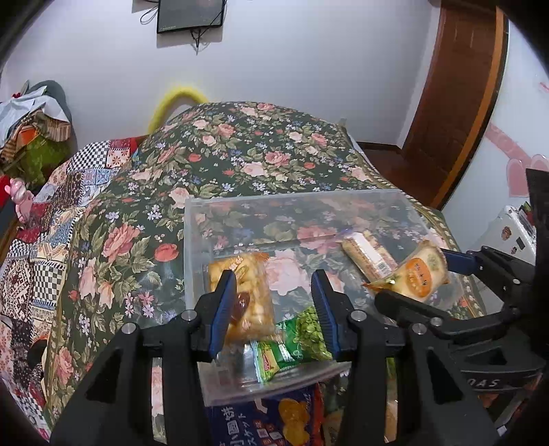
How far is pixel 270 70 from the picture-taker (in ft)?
3.838

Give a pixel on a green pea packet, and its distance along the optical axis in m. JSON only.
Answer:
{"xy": [295, 343], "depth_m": 0.155}

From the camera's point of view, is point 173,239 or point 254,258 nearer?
point 254,258

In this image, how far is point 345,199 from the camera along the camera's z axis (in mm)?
224

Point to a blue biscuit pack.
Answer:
[268,419]

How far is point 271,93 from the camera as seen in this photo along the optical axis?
1.310 metres

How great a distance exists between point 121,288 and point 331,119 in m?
1.830

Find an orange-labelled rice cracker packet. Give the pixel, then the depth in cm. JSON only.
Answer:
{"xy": [417, 274], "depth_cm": 12.6}

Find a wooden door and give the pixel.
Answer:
(456, 102)

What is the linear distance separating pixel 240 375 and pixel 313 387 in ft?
0.212

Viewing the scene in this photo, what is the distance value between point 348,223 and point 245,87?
4.475ft

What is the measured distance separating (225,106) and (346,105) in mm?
1373

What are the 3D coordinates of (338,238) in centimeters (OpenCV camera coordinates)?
(8.4, 2.2, 27.0)

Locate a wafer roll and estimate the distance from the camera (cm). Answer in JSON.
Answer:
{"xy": [369, 253], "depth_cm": 22.8}

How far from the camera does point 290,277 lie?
8.76 inches

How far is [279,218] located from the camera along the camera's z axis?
0.218 metres

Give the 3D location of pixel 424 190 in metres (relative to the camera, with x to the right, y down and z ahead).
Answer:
(1.400, -0.296, 1.609)

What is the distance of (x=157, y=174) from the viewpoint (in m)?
0.368

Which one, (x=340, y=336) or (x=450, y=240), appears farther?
(x=450, y=240)

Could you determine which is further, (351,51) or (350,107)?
(350,107)

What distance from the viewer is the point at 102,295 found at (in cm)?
17.0

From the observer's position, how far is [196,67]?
1005 mm

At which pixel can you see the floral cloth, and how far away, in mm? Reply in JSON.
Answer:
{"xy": [257, 154], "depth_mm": 479}
